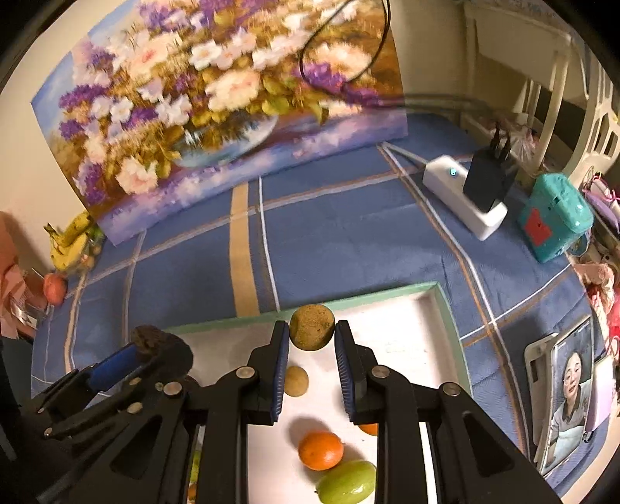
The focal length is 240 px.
Tell me the distance from the camera to pixel 178,268. Use inches. Answer in JSON.
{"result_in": 11.2}
Tell me the distance from the camera to pixel 174,194. Use inches. Answer in JSON.
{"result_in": 12.9}
Tell me the distance from the camera to pixel 312,90. Use inches. Answer in JSON.
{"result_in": 10.1}
Tell me the distance from the camera to pixel 142,235. Use inches. Answer in JSON.
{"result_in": 13.8}
Tell me the distance from the camera to pixel 298,118. Use inches. Answer in JSON.
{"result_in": 11.2}
Tell me the distance from the camera to pixel 319,324. Use inches. Answer in JSON.
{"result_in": 4.6}
